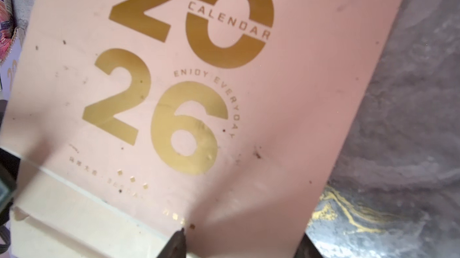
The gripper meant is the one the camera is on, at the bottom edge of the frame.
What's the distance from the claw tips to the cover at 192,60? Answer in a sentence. The gap from the gripper tips to the cover at 192,60 is around 7.4 cm.
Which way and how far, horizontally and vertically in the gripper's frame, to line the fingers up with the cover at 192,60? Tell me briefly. It's 1.8 cm to the left and 6.7 cm up.
